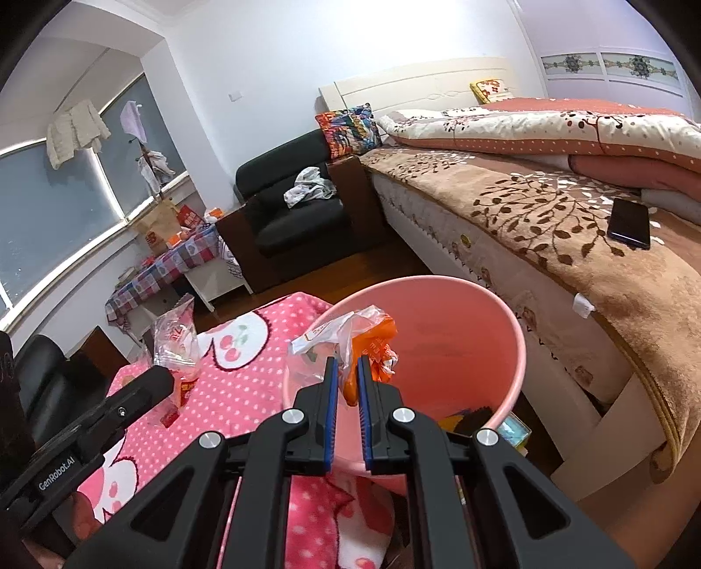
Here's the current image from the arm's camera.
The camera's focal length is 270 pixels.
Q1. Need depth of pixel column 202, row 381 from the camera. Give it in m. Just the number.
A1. 0.35

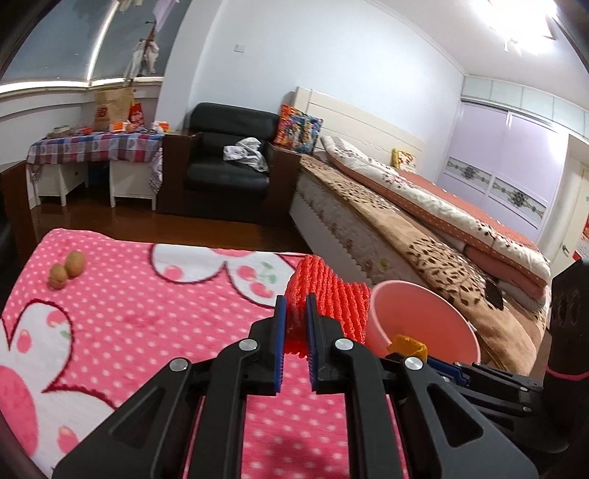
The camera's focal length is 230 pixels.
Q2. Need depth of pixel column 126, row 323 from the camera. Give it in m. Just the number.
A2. 0.19

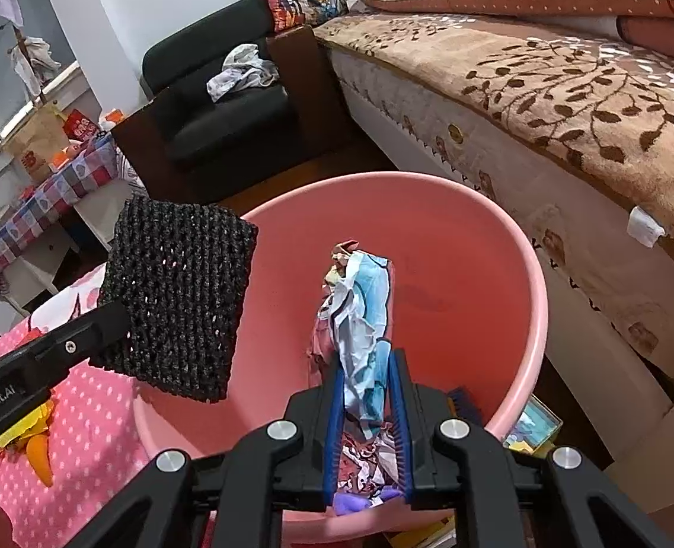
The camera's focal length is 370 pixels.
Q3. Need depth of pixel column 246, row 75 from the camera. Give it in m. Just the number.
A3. 1.34

